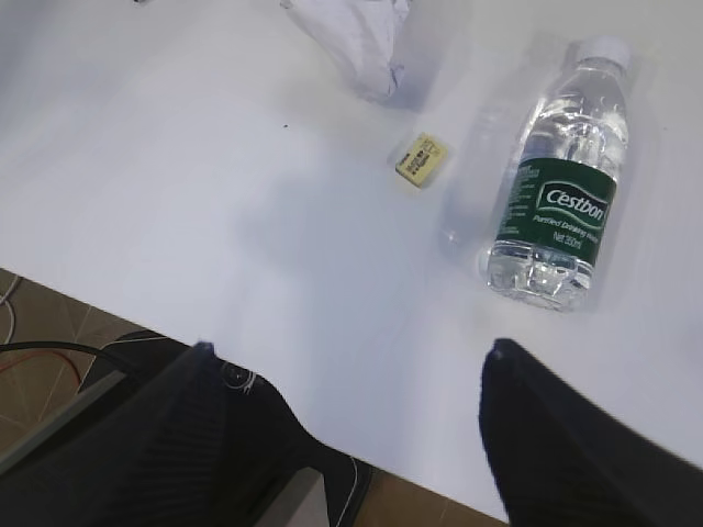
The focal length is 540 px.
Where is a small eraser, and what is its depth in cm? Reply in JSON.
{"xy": [420, 160], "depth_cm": 37.2}
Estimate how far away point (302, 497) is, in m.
0.840
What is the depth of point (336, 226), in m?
0.380
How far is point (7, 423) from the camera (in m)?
1.205
